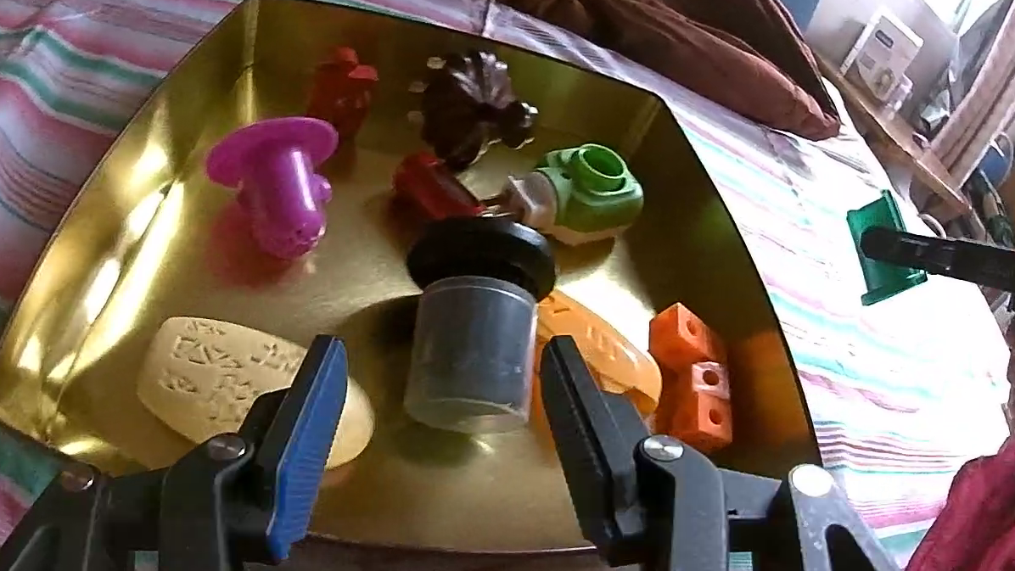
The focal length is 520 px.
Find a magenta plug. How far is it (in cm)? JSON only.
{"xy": [277, 181], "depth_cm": 19.0}
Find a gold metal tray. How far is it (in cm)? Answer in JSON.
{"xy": [115, 210], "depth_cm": 17.3}
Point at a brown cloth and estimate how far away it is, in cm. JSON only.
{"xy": [658, 24], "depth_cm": 50.7}
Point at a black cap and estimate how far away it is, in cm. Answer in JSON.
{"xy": [481, 255], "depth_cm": 17.8}
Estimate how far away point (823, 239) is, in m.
0.401
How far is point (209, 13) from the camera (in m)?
0.350
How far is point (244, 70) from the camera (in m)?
0.302
